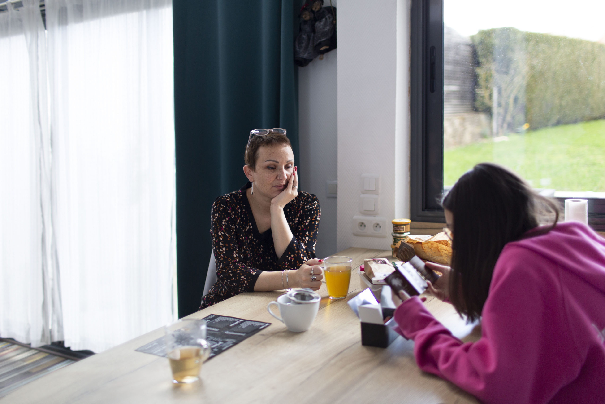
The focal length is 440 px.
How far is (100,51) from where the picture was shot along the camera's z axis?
269cm

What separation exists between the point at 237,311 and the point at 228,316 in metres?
0.05

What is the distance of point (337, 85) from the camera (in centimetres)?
213

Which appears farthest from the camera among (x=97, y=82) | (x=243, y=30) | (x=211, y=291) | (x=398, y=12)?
(x=97, y=82)

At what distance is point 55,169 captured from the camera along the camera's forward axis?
286 centimetres

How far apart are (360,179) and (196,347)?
133cm

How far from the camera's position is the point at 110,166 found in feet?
8.91

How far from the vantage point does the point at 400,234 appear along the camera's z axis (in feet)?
5.75

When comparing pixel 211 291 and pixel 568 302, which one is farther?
pixel 211 291

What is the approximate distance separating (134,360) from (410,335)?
21.8 inches

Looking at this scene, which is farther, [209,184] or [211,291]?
[209,184]

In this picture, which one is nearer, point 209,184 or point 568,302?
point 568,302

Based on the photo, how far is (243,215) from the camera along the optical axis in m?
1.69

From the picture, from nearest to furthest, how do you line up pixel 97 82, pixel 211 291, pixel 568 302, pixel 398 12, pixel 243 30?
pixel 568 302 < pixel 211 291 < pixel 398 12 < pixel 243 30 < pixel 97 82

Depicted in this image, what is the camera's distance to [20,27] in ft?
9.76

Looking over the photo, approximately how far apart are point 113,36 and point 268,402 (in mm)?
2561

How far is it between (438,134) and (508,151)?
0.30m

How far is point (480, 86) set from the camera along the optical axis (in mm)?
1919

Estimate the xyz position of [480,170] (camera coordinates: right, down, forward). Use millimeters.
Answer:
(329, -59, 810)

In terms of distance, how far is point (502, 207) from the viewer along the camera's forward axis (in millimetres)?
787

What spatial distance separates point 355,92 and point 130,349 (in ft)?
4.73

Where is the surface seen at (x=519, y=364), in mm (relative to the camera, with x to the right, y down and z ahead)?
(326, 243, 658)

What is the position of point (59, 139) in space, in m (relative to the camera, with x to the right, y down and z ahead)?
(-1.57, -0.40, 2.84)
